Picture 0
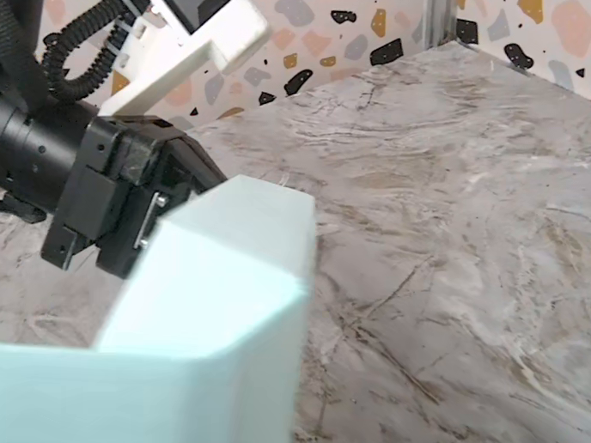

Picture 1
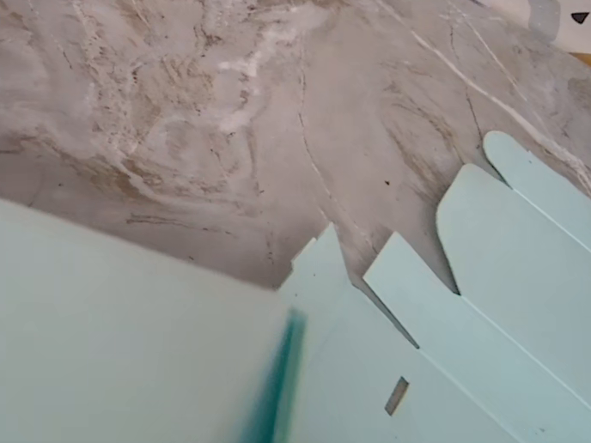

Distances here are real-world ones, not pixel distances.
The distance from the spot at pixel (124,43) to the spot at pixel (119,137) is 6.6 centimeters.
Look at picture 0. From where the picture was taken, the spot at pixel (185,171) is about 26.5 centimeters away.
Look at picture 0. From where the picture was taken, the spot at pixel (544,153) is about 62.4 centimeters away.
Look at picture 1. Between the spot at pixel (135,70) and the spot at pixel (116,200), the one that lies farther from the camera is the spot at pixel (135,70).
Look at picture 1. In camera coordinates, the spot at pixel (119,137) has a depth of 30.1 centimeters.
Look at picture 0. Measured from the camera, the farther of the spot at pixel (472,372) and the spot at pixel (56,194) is the spot at pixel (472,372).
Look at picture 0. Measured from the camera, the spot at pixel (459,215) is 55.4 centimeters away.
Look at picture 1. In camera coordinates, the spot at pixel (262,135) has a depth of 34.0 centimeters.
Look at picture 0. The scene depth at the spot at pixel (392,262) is 51.1 centimeters.
